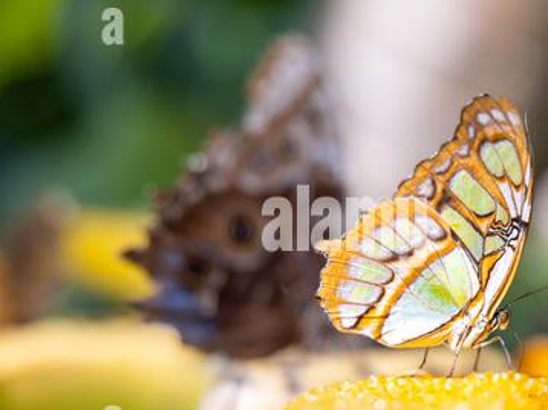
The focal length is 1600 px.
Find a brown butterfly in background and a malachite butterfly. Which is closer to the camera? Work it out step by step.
Brown butterfly in background: pixel (231, 216), depth ≈ 40.6 cm
Malachite butterfly: pixel (440, 242), depth ≈ 27.3 cm
Depths: 27.3 < 40.6
Closer: malachite butterfly
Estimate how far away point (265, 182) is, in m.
0.410
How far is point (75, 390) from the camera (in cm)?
43.4
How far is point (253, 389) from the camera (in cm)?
36.4
